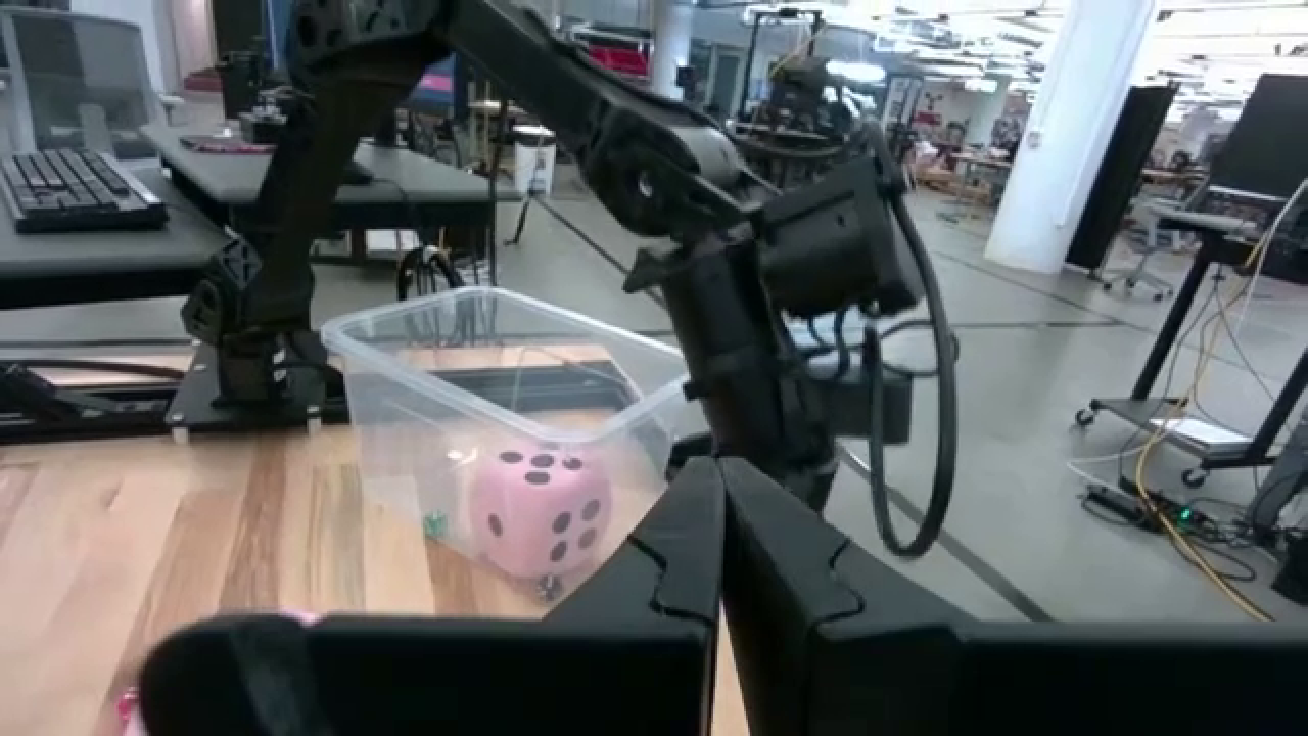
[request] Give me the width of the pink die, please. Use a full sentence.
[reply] Measured across, the pink die comes to 10.0 cm.
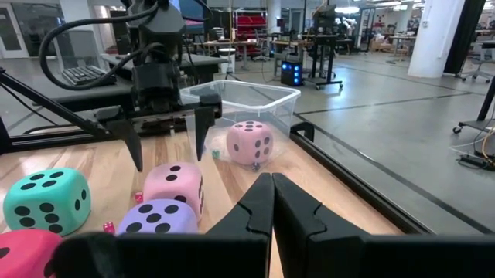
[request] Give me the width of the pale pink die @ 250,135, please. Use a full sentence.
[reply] Measured across, the pale pink die @ 250,135 comes to 10.2 cm.
